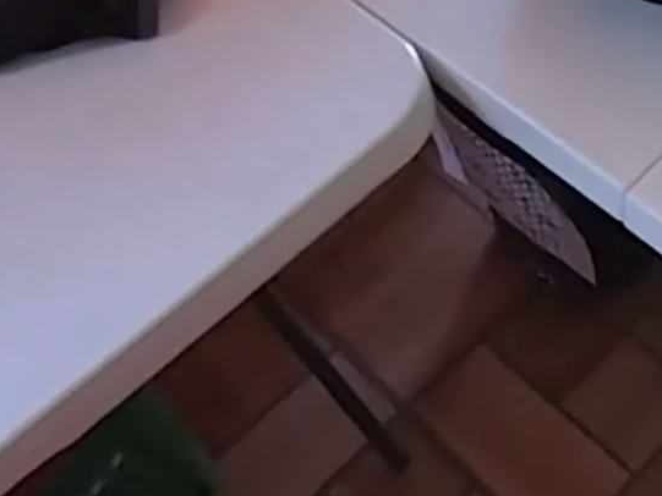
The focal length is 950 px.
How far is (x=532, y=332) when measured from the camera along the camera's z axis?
141.4cm

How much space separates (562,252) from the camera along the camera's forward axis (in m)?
1.23

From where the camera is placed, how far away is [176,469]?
1.23m

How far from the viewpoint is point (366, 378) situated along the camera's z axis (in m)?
1.49

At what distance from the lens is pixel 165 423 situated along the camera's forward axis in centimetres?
118.2

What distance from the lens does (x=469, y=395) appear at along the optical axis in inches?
52.65

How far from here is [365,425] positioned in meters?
1.35

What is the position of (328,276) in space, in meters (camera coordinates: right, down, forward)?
(0.006, 0.039, 1.477)

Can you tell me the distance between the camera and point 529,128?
71.2 centimetres

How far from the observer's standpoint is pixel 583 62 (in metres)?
0.73
